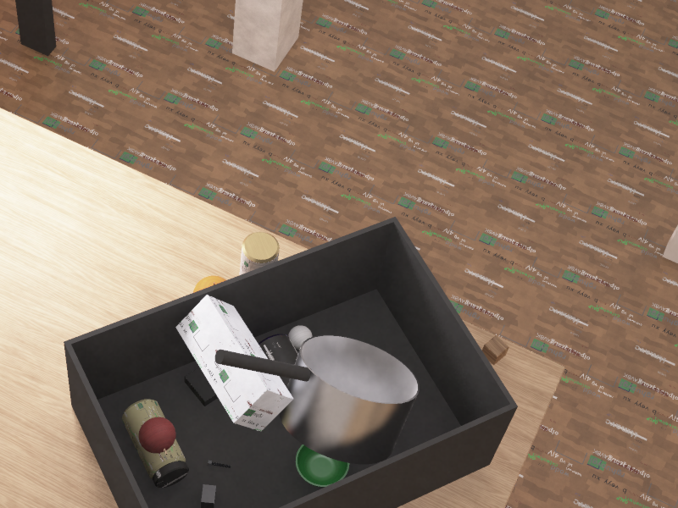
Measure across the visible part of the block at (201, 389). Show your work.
True size ≈ 6.4 cm
Endpoints: (190, 372), (210, 402)
Size in the image = √((210 − 190)² + (402 − 372)²) = 36 px
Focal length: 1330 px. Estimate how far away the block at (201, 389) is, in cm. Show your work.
Distance from the camera = focal length × true size / size in the image = 1330 × 6.4 / 36 = 236.4 cm
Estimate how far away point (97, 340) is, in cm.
211.4
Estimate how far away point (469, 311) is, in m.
3.521
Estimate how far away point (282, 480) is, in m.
2.230
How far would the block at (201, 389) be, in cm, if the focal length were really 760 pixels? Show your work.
Distance from the camera = focal length × true size / size in the image = 760 × 6.4 / 36 = 135.1 cm
